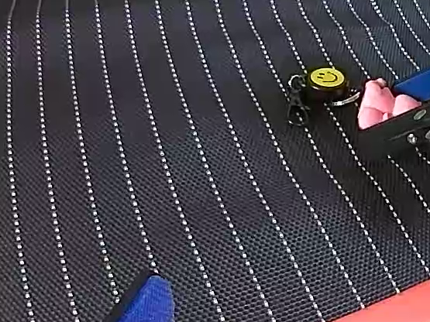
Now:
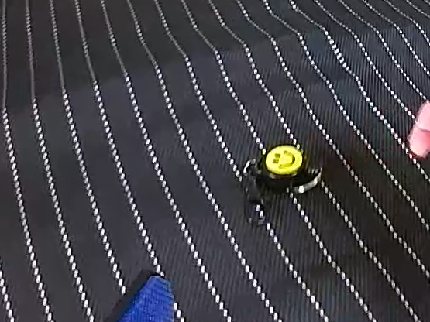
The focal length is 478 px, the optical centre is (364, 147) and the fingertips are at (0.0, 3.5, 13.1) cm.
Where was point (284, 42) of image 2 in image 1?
out of view
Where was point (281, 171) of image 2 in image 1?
[325, 85]
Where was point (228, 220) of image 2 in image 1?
[271, 123]
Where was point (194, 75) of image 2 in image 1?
[246, 5]
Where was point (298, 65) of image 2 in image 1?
[341, 10]
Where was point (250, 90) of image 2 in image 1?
[296, 24]
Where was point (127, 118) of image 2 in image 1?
[183, 34]
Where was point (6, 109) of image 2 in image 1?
[68, 15]
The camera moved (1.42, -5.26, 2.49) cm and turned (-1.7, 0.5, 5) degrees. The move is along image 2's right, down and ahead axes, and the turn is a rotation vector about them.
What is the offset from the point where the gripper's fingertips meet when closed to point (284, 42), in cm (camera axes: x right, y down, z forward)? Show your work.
Same point in image 1: out of view, so can't triangulate
Depth by eye ≈ 31.3 cm
Right of the camera ≈ -5.4 cm
Down from the camera ≈ -7.0 cm
Offset = (right, down, depth) − fingertips = (-5.4, -7.0, 31.3) − (0.0, 3.5, 13.1) = (-5.4, -10.5, 18.2) cm
Is that point where the fingertips would close? no
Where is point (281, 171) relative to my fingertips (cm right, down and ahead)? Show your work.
Same point in image 1: (325, 85)
Lens distortion: small
With the camera's turn undone = (325, 85) rotated by (1.7, -0.5, -5) degrees = (315, 74)
Shift in y = 74 − 171 = -97 px
Pixels from centre = 74 − 147 = -73 px
Depth = (focal length × move down − pixels from centre × move ahead) ÷ shift = (478 × (-5.26) − (-73) × 2.49) ÷ (-97) = (-2514.28 − (-181.77)) ÷ (-97) = -2332.51 ÷ (-97) = 24.0 cm
Right of the camera = (x − centre x) × depth ÷ focal length = (281 − 364) × 24.0 ÷ 478 = -4.2 cm
Down from the camera = (y − centre y) × depth ÷ focal length = (171 − 147) × 24.0 ÷ 478 = 1.2 cm
Offset = (right, down, depth) − fingertips = (-4.2, 1.2, 24.0) − (0.0, 3.5, 13.1) = (-4.2, -2.3, 10.9) cm
Is that point where the fingertips would close? no
